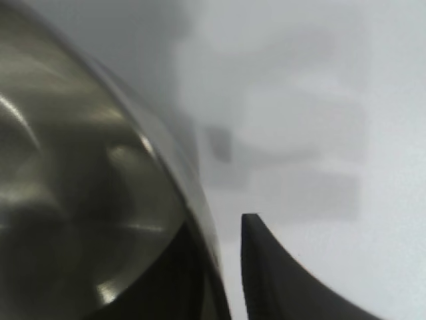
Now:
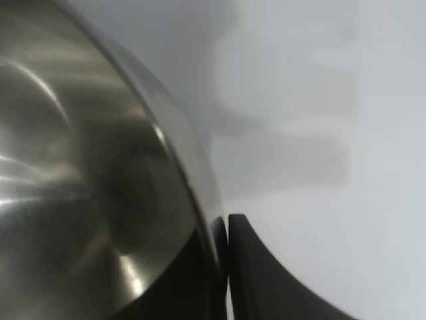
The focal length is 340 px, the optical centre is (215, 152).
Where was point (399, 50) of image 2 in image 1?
[250, 83]
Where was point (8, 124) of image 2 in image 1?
out of view
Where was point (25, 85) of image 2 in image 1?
out of view
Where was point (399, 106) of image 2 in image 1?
[259, 141]
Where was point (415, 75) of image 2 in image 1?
[270, 108]
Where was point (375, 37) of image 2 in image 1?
[225, 71]
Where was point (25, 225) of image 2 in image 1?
out of view
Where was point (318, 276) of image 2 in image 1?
out of view
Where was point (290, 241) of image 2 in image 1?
hidden
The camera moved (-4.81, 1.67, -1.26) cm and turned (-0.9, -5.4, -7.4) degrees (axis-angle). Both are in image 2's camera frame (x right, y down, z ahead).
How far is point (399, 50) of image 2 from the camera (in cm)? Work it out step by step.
Same point in image 1: (250, 83)
Lens distortion: small
Corrected for the turn = (250, 83) rotated by (0.9, 5.4, 7.4) degrees = (292, 84)
Shift in x = 292 − 399 = -107 px
Pixels from centre = 292 − 215 = 77 px
Depth = (focal length × move right − pixels from centre × move ahead) ÷ shift = (340 × (-4.81) − 77 × (-1.26)) ÷ (-107) = (-1635.4 − (-97.02)) ÷ (-107) = -1538.38 ÷ (-107) = 14.4 cm
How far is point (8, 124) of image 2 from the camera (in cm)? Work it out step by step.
Same point in image 1: out of view, so can't triangulate
Estimated depth ≈ 17.0 cm
